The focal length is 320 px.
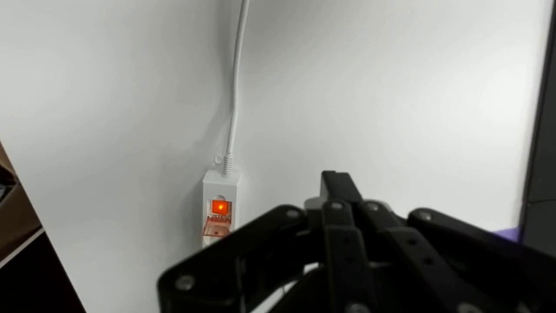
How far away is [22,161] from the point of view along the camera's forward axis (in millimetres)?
447

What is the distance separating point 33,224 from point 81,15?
0.910 meters

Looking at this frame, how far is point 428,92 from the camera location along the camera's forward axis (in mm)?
402

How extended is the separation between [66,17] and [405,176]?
474mm

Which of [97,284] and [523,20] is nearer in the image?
[523,20]

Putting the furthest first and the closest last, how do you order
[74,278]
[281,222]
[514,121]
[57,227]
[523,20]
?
[74,278] → [57,227] → [514,121] → [523,20] → [281,222]

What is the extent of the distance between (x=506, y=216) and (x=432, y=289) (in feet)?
1.593

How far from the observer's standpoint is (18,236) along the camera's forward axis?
972 millimetres

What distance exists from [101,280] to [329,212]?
1.747 feet

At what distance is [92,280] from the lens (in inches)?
20.44

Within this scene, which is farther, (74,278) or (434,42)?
(74,278)

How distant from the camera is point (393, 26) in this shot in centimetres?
37.6

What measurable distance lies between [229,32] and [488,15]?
302 mm

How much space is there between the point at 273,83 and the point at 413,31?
0.177 meters

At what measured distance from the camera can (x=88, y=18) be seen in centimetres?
38.0

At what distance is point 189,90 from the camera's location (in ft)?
1.334

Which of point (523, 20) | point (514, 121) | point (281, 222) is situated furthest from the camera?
point (514, 121)

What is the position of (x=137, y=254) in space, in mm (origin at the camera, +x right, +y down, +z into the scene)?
(-222, 151, 499)

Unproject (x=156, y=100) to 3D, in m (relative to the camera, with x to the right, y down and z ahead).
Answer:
(-0.159, -0.075, 0.411)

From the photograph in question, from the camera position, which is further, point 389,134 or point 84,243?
point 84,243

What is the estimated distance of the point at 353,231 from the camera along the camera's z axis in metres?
0.103

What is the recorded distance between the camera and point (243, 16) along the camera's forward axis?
0.371 meters

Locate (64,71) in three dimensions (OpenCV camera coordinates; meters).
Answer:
(-0.271, -0.110, 0.401)
